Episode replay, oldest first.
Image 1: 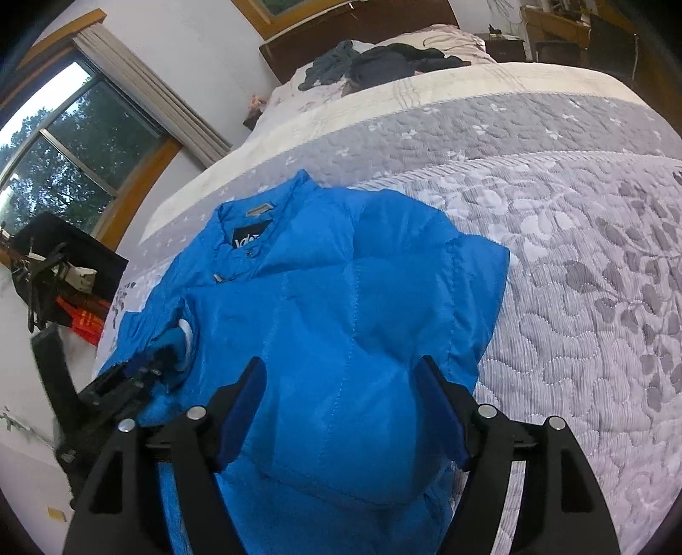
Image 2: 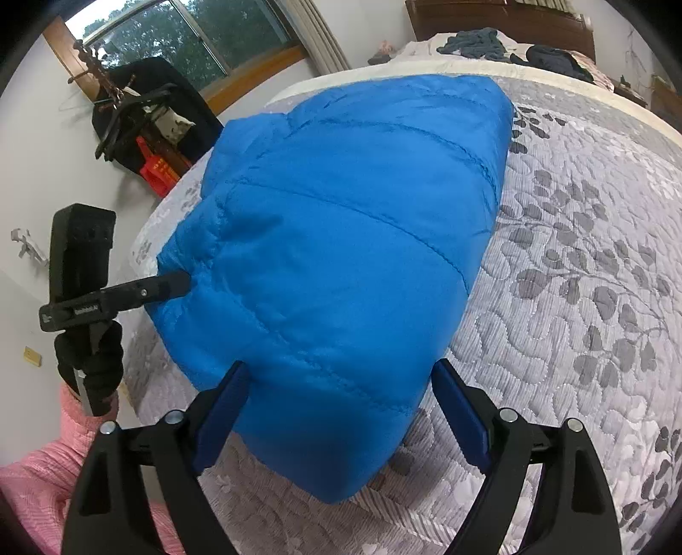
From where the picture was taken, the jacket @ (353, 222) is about 11.9 centimetres away.
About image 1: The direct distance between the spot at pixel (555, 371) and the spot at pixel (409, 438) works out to 10.2 centimetres.
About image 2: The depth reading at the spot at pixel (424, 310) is 11.2 centimetres.
